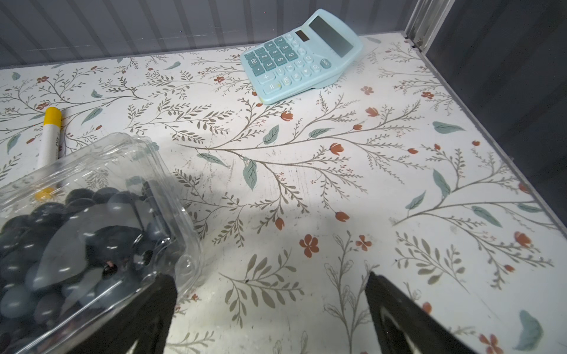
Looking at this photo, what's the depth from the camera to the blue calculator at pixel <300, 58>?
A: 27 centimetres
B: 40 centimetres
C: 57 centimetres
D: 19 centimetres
A: 27 centimetres
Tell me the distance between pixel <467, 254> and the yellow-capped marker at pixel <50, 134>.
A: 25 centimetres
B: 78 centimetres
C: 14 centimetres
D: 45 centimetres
D: 45 centimetres
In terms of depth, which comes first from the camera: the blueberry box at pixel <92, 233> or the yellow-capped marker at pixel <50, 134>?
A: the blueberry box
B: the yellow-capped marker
A: the blueberry box
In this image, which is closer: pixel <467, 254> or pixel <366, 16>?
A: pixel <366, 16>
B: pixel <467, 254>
B: pixel <467, 254>
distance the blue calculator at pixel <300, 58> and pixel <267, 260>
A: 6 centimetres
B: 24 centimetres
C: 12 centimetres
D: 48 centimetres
B: 24 centimetres
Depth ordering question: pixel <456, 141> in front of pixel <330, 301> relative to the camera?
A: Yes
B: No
B: No
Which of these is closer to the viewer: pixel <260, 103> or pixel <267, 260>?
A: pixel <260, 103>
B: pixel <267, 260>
B: pixel <267, 260>
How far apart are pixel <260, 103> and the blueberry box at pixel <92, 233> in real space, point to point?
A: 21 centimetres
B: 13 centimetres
A: 21 centimetres
